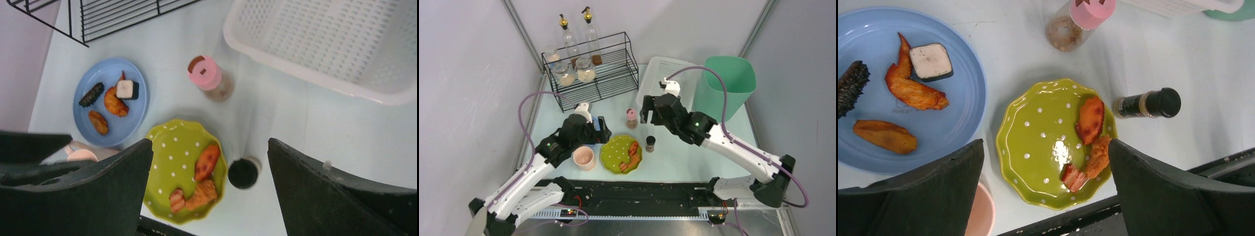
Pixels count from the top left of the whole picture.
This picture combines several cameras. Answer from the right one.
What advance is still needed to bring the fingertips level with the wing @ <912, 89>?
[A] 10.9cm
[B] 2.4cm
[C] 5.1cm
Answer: A
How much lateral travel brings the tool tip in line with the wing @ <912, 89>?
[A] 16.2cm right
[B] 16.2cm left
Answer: B
